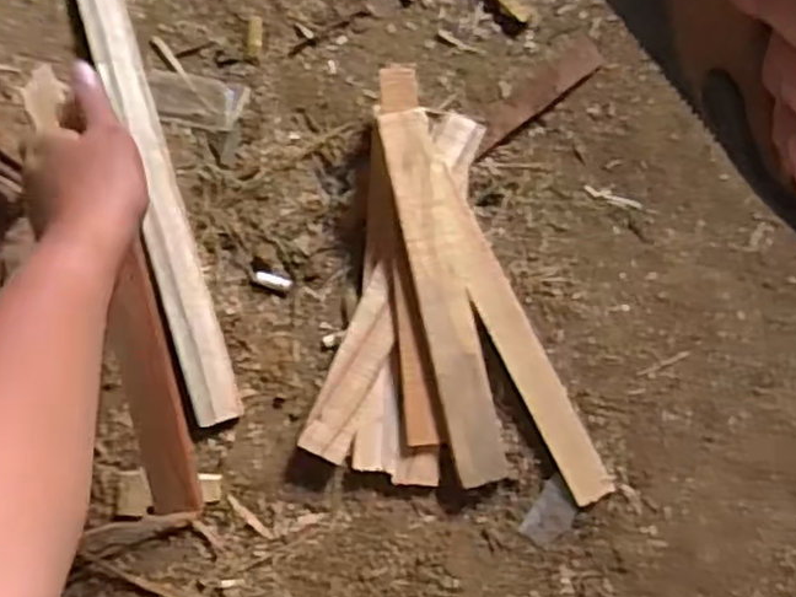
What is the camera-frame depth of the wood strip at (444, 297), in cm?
64.0
